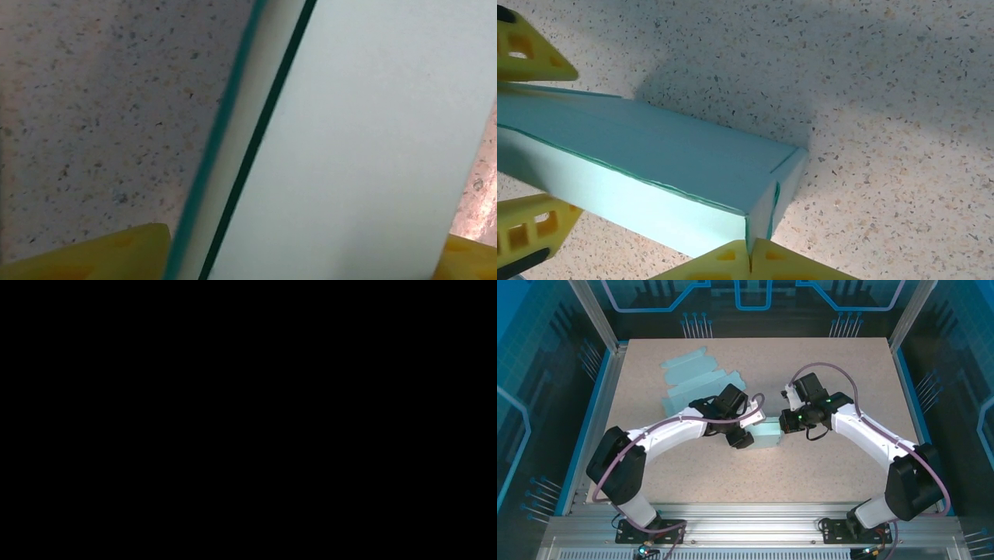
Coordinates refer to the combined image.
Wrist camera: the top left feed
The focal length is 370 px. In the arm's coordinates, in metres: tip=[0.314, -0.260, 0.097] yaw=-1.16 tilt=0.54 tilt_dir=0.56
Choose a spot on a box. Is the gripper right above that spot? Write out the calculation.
Box: at (394, 91)
Where the gripper would land: (285, 244)
Gap right in the picture ≈ 0.022 m
Gap up in the picture ≈ 0.036 m
Picture right, in the arm's axes = (cos(yaw), sin(yaw)) = (cos(-1.16), sin(-1.16)) = (0.399, -0.917)
Picture up, in the arm's axes = (-sin(yaw), cos(yaw)) = (0.917, 0.399)
Move = gap right × picture right + gap up × picture up = 0.022 × (0.399, -0.917) + 0.036 × (0.917, 0.399) = (0.042, -0.006) m
Target = tip + move = (0.314, -0.260) + (0.042, -0.006) = (0.356, -0.266) m
Distance to move = √(0.042² + (-0.006)²) = 0.042 m
Lined up (within 0.02 m)? 0.042 ≥ 0.02, so no
